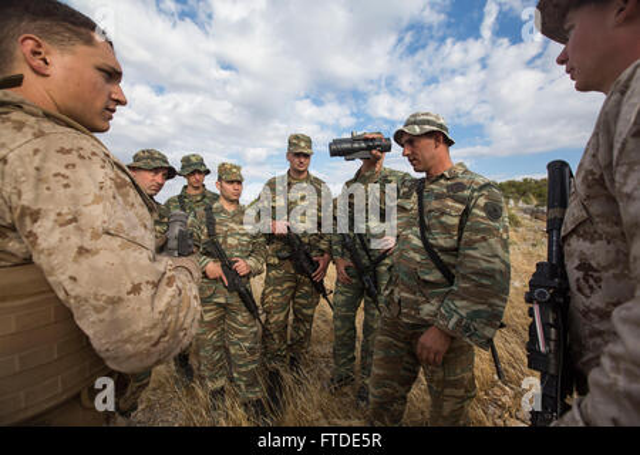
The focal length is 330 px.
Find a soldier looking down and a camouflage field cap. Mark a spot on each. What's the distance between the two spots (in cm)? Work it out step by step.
Soldier looking down: pixel (438, 280), depth ≈ 135.4 cm
Camouflage field cap: pixel (424, 125), depth ≈ 145.4 cm
Difference in the image plane ≈ 66.0 cm
Depth difference = 145.4 − 135.4 = 10.0 cm
Distance = √(difference in the image plane² + depth difference²) = √(66.0² + 10.0²) = 66.8 cm
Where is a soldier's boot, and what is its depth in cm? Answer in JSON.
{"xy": [275, 391], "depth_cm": 220.8}
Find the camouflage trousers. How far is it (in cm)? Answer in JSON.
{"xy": [347, 326], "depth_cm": 223.9}
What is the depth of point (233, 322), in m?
2.199
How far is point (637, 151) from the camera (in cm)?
63.8
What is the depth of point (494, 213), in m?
1.261
